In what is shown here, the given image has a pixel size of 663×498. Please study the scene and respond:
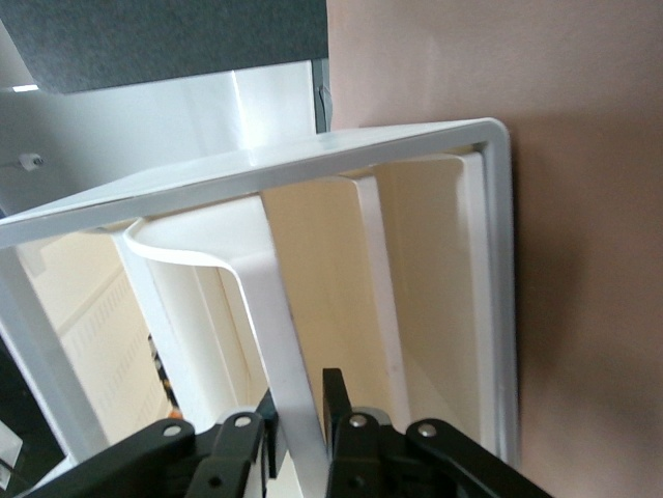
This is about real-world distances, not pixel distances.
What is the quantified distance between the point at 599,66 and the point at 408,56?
20.7 cm

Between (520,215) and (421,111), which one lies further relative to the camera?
(421,111)

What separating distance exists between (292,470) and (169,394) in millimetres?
164

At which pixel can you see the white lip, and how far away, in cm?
[280, 343], 12.4 cm

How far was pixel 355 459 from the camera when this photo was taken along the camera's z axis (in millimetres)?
95

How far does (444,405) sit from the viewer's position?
38.3cm

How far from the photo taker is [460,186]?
25.8 cm

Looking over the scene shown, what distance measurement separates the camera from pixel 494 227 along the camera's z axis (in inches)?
9.86

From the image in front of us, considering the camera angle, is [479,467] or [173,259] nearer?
[479,467]

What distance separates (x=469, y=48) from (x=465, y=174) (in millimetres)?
89

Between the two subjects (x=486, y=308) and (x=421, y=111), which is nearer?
(x=486, y=308)

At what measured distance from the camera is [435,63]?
309mm

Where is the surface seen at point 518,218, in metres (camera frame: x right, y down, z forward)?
(0.115, -0.022, 0.251)

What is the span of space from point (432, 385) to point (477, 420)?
0.08 m

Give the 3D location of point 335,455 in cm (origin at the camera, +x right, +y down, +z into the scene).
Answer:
(0.0, 4.8, 9.5)

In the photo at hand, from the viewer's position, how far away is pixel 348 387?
34.1 centimetres

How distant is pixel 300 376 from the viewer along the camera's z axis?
0.13 meters

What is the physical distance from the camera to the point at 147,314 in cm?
22.4
